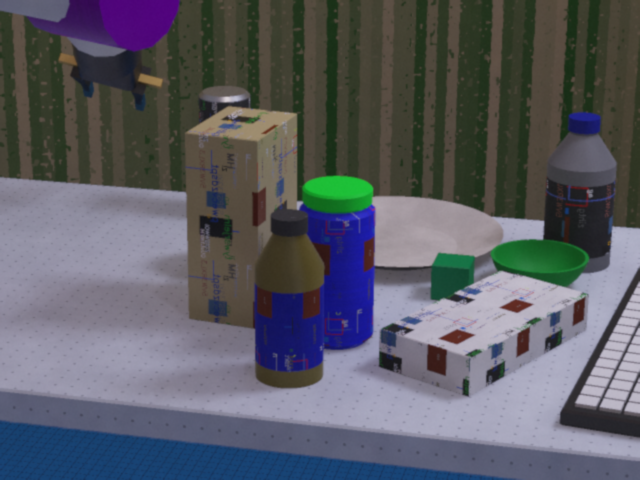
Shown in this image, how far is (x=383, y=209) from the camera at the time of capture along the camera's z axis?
1739 millimetres

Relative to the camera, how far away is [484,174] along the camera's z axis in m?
4.10

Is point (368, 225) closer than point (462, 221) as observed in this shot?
Yes

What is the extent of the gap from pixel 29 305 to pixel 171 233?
0.23 metres

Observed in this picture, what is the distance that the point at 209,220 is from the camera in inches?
56.97

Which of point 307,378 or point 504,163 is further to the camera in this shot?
point 504,163

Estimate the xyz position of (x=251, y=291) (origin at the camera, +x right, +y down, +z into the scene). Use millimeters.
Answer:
(-60, 45, 1455)

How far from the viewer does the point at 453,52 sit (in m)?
3.98

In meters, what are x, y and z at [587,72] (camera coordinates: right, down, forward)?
(0.653, -0.409, 4.066)

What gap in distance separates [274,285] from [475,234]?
0.40 m

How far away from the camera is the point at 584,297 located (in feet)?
4.76

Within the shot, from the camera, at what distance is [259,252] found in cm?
144.3

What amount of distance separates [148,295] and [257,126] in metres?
0.20

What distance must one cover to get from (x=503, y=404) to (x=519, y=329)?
0.266ft

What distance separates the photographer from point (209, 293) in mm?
1470

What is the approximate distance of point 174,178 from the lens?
3.95 m

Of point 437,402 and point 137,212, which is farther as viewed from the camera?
point 137,212
